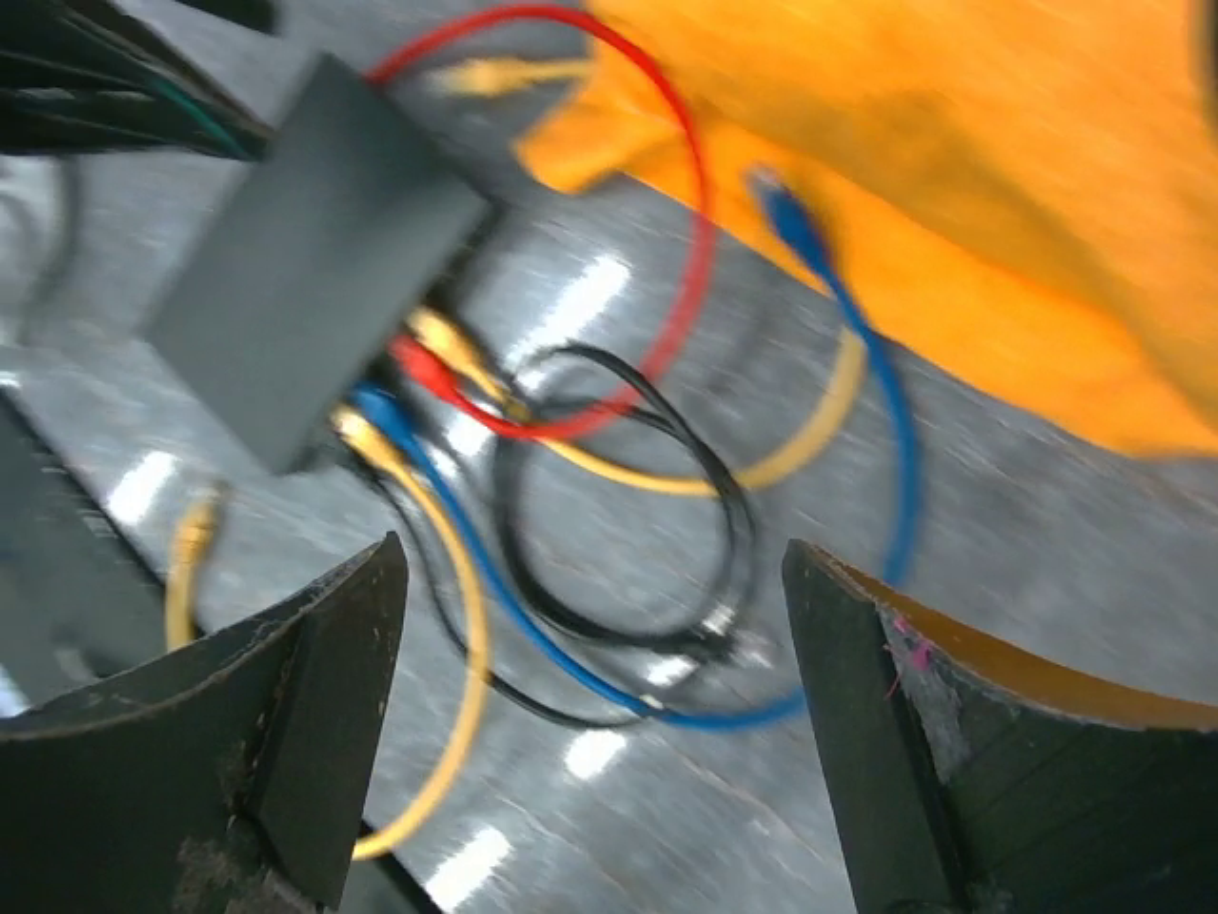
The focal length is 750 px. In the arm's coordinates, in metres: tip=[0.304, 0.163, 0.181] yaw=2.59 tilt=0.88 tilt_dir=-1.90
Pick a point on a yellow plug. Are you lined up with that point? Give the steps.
Yellow plug: pixel (488, 77)
Going straight down, the gripper lands at: (706, 500)
Error right in the image ≈ -0.089 m
Error up in the image ≈ 0.180 m
Image right, in the arm's axes = (cos(yaw), sin(yaw)) = (cos(2.59), sin(2.59)) = (-0.852, 0.524)
Image up, in the arm's axes = (-sin(yaw), cos(yaw)) = (-0.524, -0.852)
Move = error right * image right + error up * image up = -0.089 * (-0.852, 0.524) + 0.180 * (-0.524, -0.852) = (-0.018, -0.200) m
Goal = tip + move = (0.304, 0.163) + (-0.018, -0.200) = (0.286, -0.037) m
Length of the move = sqrt((-0.018)^2 + (-0.200)^2) = 0.201 m
Lined up (within 0.02 m)? 0.201 >= 0.02, so no
